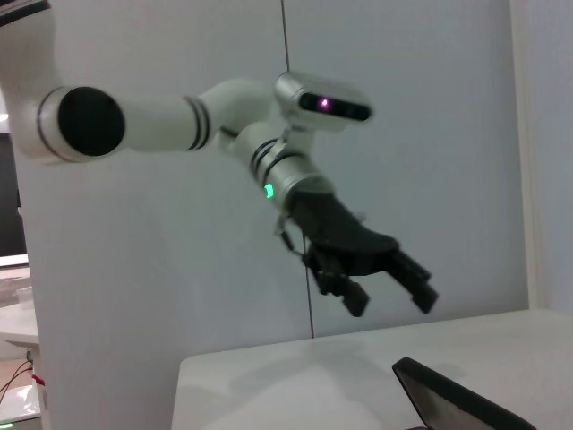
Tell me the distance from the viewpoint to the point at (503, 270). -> Its depth is about 0.908 m.
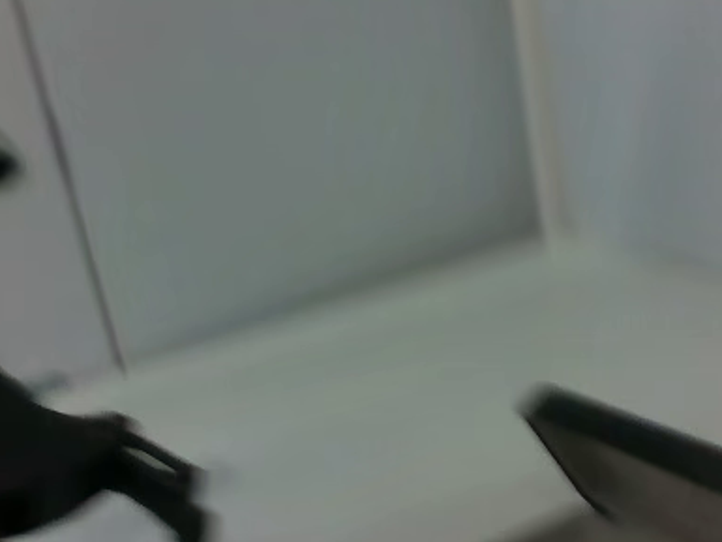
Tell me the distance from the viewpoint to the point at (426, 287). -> Its depth is about 0.853 m.
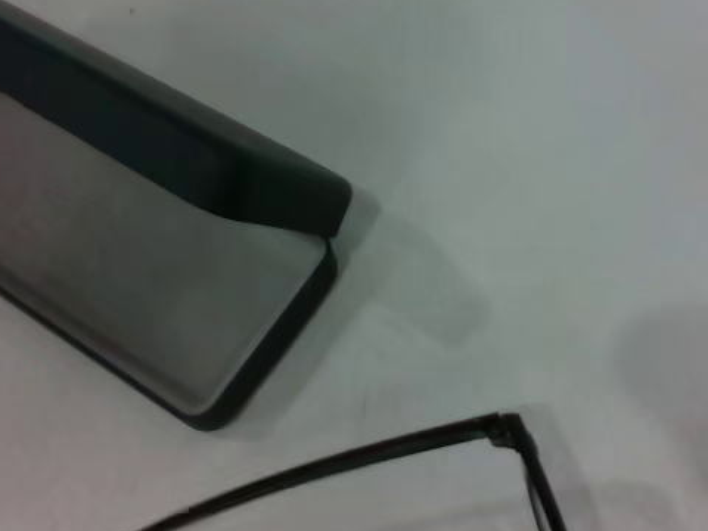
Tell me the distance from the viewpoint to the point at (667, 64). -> Its depth is about 0.308 m.
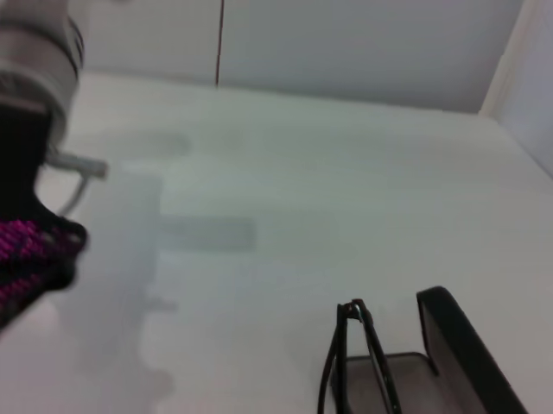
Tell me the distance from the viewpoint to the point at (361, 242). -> Its depth is about 0.468 m.
